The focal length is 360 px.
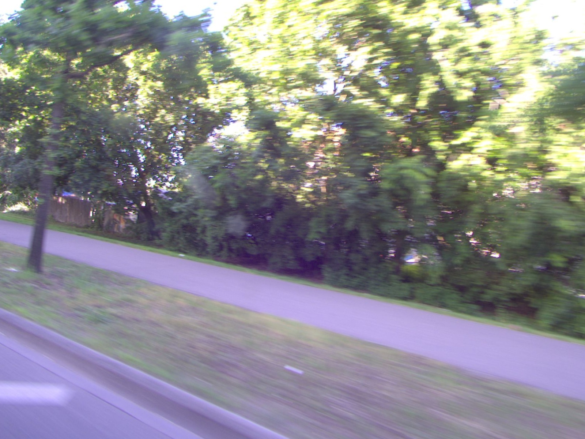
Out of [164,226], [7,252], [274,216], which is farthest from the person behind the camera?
[164,226]

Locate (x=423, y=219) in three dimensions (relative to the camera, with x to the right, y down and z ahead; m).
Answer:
(3.86, 0.00, 10.79)

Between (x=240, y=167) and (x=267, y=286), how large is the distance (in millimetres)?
4281

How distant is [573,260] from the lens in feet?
32.1

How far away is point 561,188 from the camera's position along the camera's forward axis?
9.78m

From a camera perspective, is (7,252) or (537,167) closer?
(7,252)

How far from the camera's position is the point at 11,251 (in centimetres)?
820

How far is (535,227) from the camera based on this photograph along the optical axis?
8.32 m

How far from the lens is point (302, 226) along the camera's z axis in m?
12.6

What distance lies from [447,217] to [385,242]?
3.42 metres

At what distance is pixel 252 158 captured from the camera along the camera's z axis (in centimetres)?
1049

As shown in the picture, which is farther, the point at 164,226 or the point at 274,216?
the point at 164,226

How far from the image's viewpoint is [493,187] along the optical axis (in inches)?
381

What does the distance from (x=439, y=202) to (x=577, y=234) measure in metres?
4.48

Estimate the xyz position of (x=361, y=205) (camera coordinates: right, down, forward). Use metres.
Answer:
(1.70, -0.33, 8.96)

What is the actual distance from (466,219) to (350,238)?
164 inches

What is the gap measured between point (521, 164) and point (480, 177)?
45.7 inches

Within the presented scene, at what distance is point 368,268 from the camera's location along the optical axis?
42.3ft

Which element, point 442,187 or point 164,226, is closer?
point 442,187

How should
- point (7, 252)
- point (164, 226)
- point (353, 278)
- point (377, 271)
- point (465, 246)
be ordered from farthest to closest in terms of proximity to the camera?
point (164, 226) → point (353, 278) → point (377, 271) → point (465, 246) → point (7, 252)

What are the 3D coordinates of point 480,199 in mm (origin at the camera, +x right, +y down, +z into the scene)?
(4922, -498, 9687)

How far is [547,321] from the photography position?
858 cm

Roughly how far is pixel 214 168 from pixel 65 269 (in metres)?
4.94
